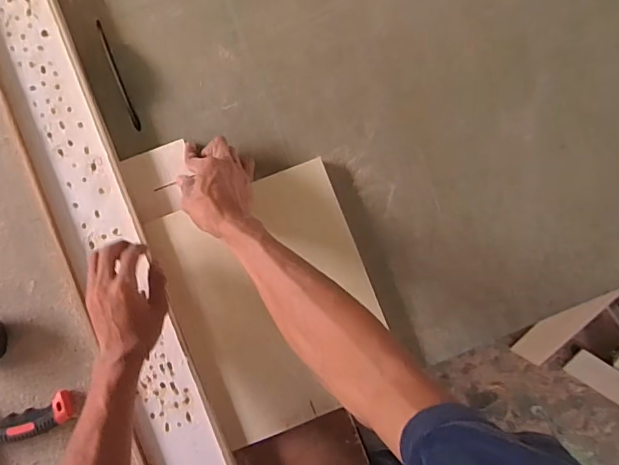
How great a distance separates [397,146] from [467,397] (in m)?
1.00

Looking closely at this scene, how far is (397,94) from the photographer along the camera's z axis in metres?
0.69

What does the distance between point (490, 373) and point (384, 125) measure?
102.2cm

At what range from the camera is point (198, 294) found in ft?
1.99

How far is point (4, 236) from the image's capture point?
0.59 meters

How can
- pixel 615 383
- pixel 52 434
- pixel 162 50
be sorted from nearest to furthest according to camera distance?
pixel 52 434 < pixel 162 50 < pixel 615 383

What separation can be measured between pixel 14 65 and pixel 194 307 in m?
0.39

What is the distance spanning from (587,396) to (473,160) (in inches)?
42.63

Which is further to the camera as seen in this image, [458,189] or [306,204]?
[458,189]

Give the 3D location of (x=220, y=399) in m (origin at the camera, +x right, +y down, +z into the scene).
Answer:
(-0.116, 0.215, 0.593)

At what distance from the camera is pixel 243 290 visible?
61.2 centimetres

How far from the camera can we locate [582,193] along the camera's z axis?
70.1 cm

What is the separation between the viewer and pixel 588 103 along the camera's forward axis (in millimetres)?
703

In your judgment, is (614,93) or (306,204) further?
(614,93)

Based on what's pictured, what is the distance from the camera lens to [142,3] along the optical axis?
25.48 inches

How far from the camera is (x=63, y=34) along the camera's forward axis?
61.7cm

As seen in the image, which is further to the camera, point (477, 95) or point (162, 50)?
point (477, 95)

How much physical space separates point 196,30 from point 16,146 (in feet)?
0.92

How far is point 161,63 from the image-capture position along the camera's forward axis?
64.4 centimetres

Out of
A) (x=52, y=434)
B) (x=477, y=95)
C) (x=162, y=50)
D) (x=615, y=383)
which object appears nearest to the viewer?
(x=52, y=434)

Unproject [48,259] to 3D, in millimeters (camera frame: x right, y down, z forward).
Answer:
(-340, 35, 593)

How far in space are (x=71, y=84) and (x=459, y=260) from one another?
1.834 ft

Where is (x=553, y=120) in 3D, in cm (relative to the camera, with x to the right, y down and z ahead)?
(32.3, -14.7, 70.6)
